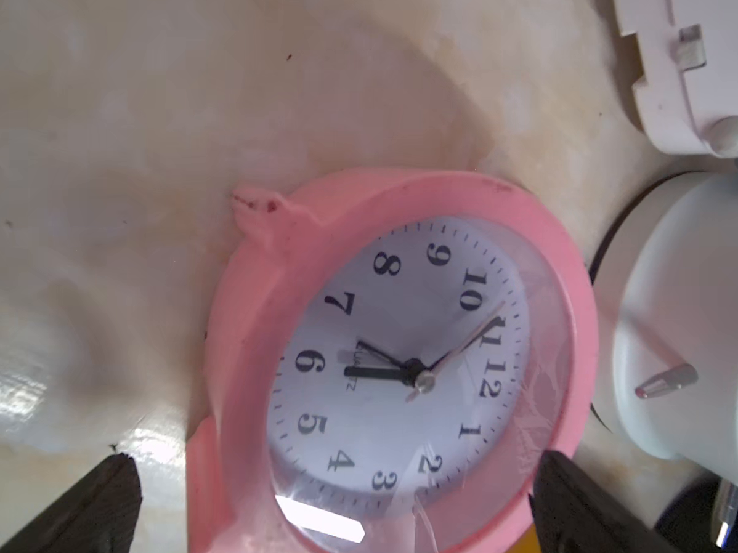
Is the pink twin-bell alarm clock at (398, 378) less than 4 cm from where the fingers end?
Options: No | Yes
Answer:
Yes
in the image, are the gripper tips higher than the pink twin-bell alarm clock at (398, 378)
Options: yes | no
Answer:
no
